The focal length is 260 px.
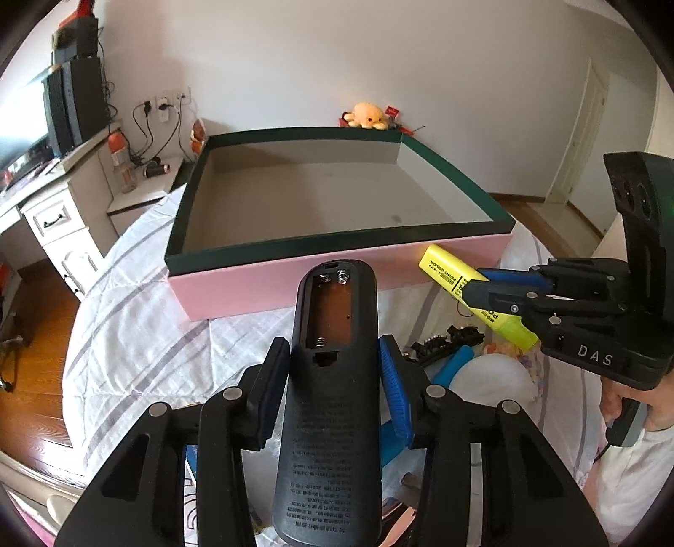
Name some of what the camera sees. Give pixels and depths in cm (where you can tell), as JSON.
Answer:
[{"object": "white striped quilt", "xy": [139, 328], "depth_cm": 15.1}, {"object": "blue cylinder", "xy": [455, 364]}, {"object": "wide pink box", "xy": [292, 285]}, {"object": "highlighter", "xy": [447, 269], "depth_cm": 16.4}, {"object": "black remote control", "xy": [333, 400], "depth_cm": 9.5}]

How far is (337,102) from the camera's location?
1090 mm

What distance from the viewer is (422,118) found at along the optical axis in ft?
4.158

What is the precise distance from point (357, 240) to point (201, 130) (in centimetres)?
116.0

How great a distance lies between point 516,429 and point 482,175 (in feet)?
7.364

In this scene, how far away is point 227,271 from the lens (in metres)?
0.143

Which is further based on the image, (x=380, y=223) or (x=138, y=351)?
(x=380, y=223)

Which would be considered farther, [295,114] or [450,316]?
[295,114]

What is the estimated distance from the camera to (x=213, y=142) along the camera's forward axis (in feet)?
0.895

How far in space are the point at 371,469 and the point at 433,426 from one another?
3.0 centimetres

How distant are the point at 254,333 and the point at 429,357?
0.378 feet

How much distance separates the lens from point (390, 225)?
0.835 ft

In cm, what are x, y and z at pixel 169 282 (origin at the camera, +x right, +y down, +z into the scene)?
(-9.8, 0.3, 13.6)

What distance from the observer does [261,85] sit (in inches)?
36.06

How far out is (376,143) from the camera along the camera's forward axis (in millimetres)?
342

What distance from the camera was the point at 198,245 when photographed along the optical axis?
0.195 m

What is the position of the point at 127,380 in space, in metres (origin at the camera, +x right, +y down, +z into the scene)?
(-0.136, 0.069, 0.123)

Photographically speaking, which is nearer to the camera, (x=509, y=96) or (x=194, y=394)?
(x=194, y=394)
